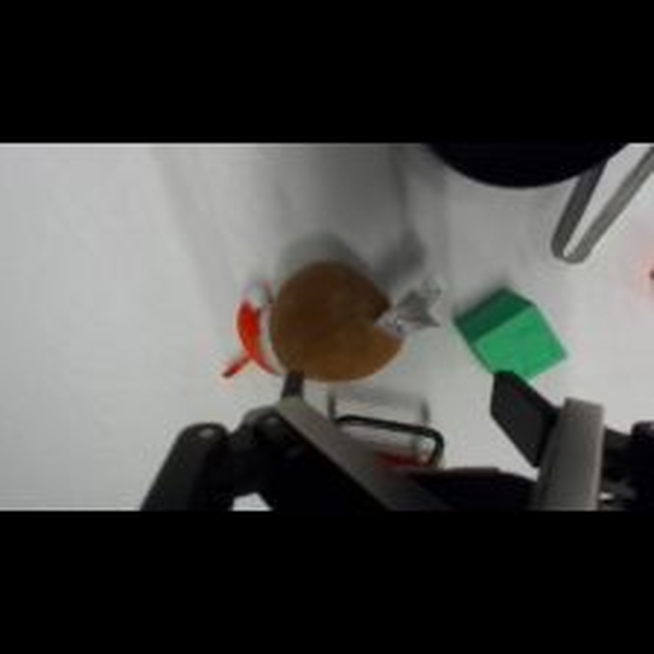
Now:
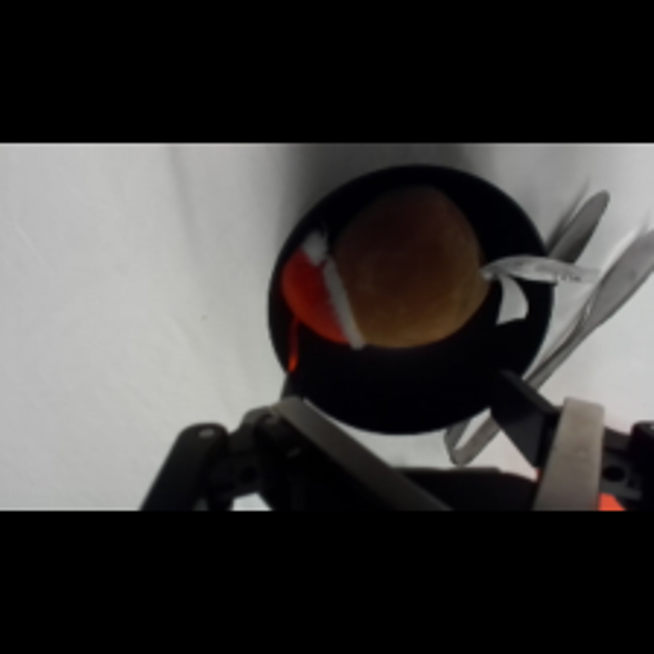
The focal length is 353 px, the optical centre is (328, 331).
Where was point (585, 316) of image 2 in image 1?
out of view
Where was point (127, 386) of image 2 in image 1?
[217, 212]
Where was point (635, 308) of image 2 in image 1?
out of view
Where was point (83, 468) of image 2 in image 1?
[172, 317]
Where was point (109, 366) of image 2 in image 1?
[198, 189]
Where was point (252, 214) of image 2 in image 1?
out of view
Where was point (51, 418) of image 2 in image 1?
[139, 259]
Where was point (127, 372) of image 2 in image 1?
[216, 194]
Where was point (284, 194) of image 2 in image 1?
out of view
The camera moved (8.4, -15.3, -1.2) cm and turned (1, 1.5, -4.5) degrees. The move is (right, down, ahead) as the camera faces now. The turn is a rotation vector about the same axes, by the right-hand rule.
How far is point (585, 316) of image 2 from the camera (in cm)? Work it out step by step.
Same point in image 1: out of view, so can't triangulate
Depth by eye ≈ 27.8 cm
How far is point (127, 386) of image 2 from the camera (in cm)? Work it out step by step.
Same point in image 1: (217, 212)
Lens distortion: small
Corrected for the turn = (217, 212) rotated by (-1, -1.5, 4.5) degrees = (217, 209)
Shift in y = 209 - 386 = -177 px
Pixels from centre = 209 - 331 = -122 px
Depth = (focal length · move down - pixels from centre · move ahead) / shift = (353 · (-15.3) - (-122) · (-1.2)) / (-177) = (-5400.9 - 146.4) / (-177) = -5547.3 / (-177) = 31.3 cm
